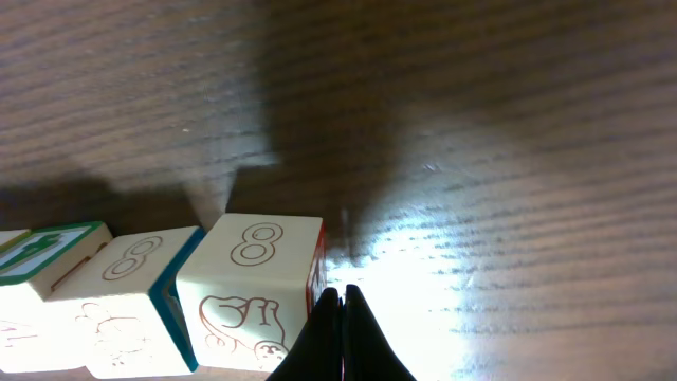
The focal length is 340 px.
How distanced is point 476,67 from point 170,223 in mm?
96

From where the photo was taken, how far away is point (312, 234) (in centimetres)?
9.3

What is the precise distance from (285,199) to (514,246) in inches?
2.65

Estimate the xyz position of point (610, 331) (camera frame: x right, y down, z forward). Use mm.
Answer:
(88, 45, 108)

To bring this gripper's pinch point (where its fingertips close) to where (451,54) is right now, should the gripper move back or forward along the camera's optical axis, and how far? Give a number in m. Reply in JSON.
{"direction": "back", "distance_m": 0.017}

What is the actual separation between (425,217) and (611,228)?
50mm

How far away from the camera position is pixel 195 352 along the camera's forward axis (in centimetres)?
9.0

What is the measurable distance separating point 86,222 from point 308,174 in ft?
0.248

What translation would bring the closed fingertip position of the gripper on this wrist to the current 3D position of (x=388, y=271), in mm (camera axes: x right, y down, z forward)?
(17, -9, 11)

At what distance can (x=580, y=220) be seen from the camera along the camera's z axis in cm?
9.3

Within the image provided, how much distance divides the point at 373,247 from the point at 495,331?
0.171 feet

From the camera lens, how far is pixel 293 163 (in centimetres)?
9.4

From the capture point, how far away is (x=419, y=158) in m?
0.090

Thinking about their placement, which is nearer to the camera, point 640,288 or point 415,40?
point 415,40

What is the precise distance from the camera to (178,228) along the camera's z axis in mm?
107

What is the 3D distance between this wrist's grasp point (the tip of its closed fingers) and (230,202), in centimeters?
4.4

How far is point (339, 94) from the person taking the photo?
8.5 cm

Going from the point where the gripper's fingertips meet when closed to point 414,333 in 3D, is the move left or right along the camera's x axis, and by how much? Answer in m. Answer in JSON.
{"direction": "right", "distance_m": 0.027}

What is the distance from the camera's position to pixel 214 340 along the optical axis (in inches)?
3.39

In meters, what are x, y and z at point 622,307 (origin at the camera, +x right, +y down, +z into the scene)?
(0.088, 0.036, 0.104)

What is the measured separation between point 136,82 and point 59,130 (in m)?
0.030

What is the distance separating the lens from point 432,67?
0.262 feet

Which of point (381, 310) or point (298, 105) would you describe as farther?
point (381, 310)

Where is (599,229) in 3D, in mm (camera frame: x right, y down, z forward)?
(72, 11, 93)
